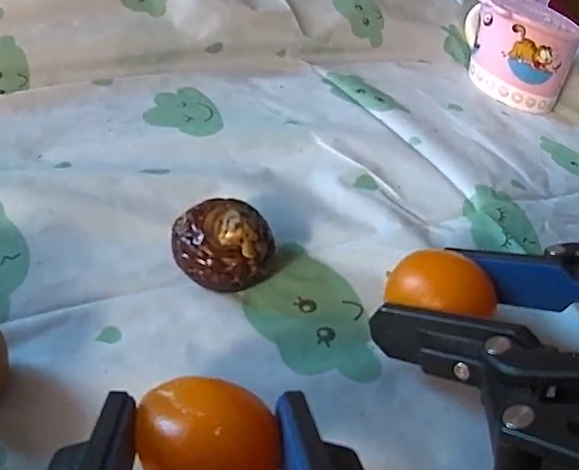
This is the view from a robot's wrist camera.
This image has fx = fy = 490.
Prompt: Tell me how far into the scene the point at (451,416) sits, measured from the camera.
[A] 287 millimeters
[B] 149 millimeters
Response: B

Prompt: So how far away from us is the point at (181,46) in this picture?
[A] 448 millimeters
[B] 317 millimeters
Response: B

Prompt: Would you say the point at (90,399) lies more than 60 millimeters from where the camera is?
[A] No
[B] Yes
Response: B

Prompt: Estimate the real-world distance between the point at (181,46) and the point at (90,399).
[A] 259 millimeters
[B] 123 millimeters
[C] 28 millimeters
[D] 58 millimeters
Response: A

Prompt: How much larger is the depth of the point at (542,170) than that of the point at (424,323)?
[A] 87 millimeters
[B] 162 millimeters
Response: B

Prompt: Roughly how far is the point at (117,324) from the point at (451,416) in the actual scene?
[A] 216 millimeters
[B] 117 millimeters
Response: B

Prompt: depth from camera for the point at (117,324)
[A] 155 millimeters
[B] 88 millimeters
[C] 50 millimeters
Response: A

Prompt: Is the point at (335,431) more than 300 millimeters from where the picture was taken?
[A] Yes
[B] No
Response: B

